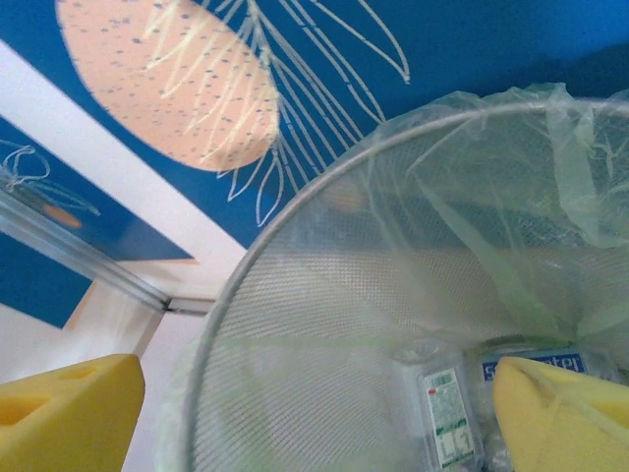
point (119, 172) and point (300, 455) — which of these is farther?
point (119, 172)

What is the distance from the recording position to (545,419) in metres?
0.07

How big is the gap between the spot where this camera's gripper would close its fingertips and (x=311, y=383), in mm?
180

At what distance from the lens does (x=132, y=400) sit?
0.09m

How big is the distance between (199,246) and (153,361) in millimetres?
301

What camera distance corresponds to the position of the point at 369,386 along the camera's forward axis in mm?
299

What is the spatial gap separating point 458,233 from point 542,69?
118 millimetres

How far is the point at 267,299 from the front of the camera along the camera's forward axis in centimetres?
23.9

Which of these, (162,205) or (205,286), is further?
(205,286)

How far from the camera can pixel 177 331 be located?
2.329ft

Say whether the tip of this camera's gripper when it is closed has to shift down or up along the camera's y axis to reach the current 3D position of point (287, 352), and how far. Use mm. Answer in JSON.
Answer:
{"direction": "down", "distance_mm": 41}

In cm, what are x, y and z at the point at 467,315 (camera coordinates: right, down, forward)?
(14.6, 7.4, 36.2)

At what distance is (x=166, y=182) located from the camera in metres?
0.41

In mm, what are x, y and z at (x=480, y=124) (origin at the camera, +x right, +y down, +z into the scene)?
(87, -58, 200)

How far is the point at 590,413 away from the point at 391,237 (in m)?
0.21

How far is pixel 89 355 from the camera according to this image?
28.41 inches

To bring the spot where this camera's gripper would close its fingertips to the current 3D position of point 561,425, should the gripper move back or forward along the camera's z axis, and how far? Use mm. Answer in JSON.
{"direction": "back", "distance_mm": 24}

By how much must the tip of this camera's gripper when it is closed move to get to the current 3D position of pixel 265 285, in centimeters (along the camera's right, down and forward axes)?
(-3.0, -0.3, 14.6)

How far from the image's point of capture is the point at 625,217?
0.611 feet

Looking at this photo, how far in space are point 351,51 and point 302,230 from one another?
10.9 cm

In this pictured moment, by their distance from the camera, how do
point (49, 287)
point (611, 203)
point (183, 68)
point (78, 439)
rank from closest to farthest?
point (78, 439)
point (611, 203)
point (183, 68)
point (49, 287)

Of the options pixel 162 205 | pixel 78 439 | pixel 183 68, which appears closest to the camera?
pixel 78 439

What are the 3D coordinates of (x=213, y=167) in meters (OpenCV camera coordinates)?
(-0.091, -0.063, 0.354)

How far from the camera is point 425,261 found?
0.975ft

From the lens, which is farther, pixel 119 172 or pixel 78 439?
pixel 119 172

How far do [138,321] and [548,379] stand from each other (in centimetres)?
83.4

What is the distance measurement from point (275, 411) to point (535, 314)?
0.24 m
